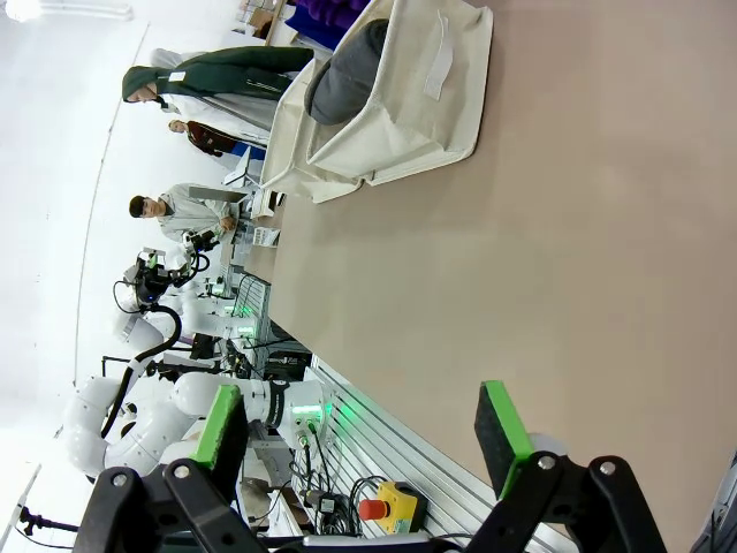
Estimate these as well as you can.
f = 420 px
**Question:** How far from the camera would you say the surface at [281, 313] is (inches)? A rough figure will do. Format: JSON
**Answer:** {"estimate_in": 42}

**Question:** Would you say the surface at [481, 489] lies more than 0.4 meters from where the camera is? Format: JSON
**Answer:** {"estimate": true}

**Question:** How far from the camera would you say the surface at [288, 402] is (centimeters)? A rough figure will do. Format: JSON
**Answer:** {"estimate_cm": 104}

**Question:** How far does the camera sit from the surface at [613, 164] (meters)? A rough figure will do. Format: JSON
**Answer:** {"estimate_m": 0.28}

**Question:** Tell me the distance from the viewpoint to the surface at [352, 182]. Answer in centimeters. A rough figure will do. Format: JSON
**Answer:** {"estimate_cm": 72}

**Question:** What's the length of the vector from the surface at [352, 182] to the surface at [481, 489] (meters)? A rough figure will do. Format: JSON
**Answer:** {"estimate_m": 0.54}

